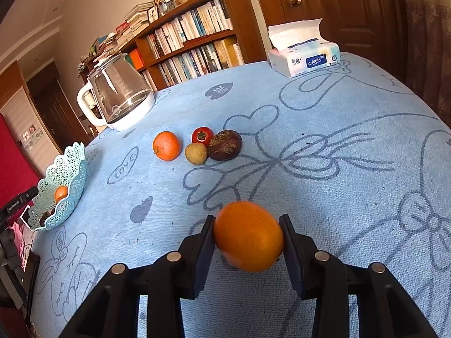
Query: From this photo, how wide is the dark brown fruit at (226, 145)? Tell me briefly.
Result: Close to 37 millimetres.
Query: Depth estimate for the orange at (246, 233), please. Tell me briefly.
Result: Estimated at 96 millimetres.
Query: In this picture, how far from the camera is the tissue box at (313, 55)? Tell me briefly.
Result: Somewhere near 303 millimetres.
